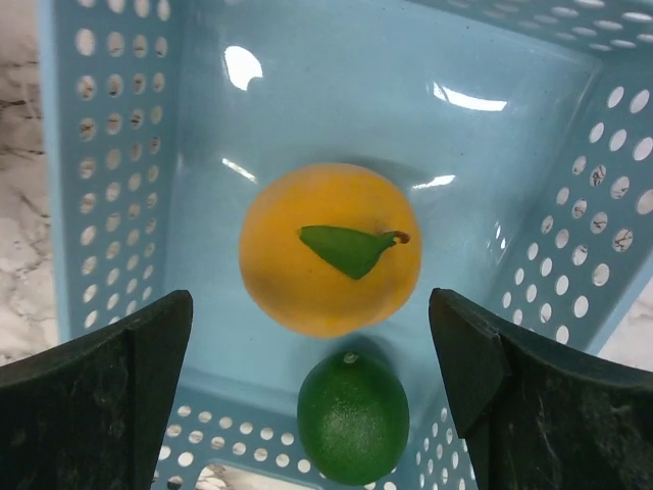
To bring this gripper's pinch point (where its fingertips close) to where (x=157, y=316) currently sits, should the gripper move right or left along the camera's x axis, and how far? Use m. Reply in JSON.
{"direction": "left", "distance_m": 0.043}

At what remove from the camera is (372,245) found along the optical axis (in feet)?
0.47

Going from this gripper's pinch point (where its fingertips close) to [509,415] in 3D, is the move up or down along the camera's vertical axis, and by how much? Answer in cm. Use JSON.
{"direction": "down", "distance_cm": 1.8}

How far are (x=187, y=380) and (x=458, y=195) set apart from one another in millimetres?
224

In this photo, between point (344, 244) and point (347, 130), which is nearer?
point (344, 244)

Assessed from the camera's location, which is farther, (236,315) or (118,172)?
(236,315)

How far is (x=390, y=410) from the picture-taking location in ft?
0.73

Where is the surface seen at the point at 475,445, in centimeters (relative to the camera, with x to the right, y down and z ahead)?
(3.9, 5.3, 10.6)

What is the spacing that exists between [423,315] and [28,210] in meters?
0.25

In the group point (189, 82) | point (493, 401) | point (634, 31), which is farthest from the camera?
point (189, 82)

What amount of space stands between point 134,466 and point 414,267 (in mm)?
118

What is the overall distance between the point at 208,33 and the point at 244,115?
4.0 cm

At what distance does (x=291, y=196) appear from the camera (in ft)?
0.51

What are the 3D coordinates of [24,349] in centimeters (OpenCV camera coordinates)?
(-22.9, 7.8, 30.0)

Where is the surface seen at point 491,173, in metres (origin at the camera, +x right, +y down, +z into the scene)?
(0.082, -0.037, 0.201)

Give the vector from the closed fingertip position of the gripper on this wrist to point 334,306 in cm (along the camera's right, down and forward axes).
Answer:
(0.9, 0.4, 0.4)

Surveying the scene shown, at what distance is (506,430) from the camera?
0.09m

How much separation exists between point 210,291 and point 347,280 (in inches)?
5.26

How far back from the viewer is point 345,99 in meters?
0.19

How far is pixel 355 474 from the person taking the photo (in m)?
0.23

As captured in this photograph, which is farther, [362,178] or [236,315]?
[236,315]

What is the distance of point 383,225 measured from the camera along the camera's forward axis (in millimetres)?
153

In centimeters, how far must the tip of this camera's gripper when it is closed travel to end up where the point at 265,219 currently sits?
3.4

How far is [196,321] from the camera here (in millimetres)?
266

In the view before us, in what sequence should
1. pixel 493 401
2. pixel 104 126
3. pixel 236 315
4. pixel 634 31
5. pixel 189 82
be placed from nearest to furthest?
pixel 493 401 → pixel 634 31 → pixel 104 126 → pixel 189 82 → pixel 236 315

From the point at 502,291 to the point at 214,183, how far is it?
0.17 metres

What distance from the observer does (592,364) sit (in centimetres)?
7.6
